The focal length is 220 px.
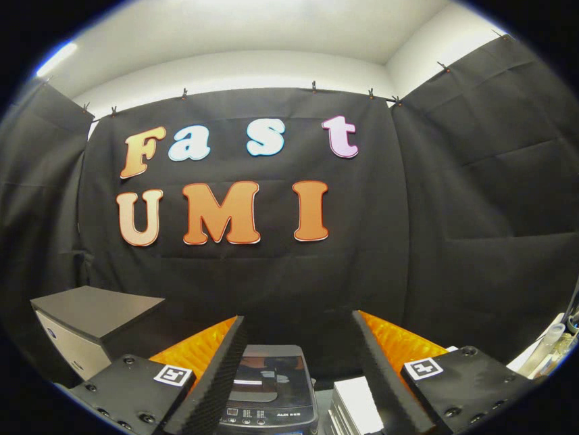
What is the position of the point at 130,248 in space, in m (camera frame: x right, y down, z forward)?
(-0.860, 0.182, 0.924)

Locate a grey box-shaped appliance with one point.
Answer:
(92,322)

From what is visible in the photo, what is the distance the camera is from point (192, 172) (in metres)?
1.00

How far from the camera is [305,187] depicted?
104.2 cm

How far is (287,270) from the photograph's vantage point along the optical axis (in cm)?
100.0

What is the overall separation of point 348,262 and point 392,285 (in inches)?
11.45

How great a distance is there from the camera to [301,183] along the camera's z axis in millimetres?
1042

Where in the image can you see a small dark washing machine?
(268, 397)

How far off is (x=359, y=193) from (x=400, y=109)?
77.7cm

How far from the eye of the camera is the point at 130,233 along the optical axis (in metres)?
0.93

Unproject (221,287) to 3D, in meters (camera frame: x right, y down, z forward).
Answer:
(-0.330, 0.383, 0.957)

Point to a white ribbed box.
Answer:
[355, 413]

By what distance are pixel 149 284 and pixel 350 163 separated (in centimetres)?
130.4

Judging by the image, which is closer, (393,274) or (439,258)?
(439,258)

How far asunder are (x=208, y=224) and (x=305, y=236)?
460 mm

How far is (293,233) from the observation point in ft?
3.34

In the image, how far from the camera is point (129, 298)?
20.67 inches

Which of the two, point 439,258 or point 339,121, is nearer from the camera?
point 439,258

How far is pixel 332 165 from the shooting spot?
108.4 cm

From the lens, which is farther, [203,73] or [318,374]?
[203,73]
